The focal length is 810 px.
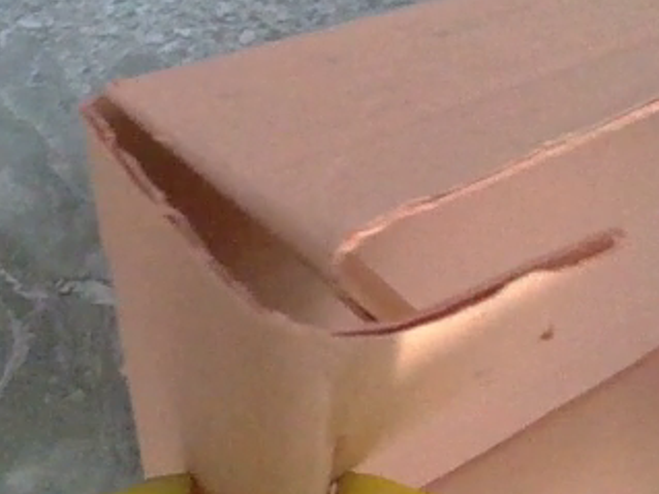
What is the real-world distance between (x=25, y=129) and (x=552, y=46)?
0.082 m

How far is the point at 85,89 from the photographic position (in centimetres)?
13.0

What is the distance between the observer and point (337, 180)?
0.065 metres

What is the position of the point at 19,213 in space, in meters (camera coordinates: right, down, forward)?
(-0.049, -0.005, 0.125)

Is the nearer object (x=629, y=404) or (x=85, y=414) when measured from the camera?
(x=85, y=414)

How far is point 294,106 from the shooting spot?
7.7cm

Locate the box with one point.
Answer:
(447, 215)

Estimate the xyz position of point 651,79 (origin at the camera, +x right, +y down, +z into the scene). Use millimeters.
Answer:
(31, -16, 80)

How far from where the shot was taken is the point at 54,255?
128 mm

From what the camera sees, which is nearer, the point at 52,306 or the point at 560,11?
the point at 560,11

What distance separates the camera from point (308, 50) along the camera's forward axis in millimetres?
87

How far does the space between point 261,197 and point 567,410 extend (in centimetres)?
14.0

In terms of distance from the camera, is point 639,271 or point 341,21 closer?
point 341,21

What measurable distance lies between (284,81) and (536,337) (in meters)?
0.097

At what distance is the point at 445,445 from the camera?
0.160 metres

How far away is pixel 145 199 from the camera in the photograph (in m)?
0.073

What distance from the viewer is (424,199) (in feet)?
0.207
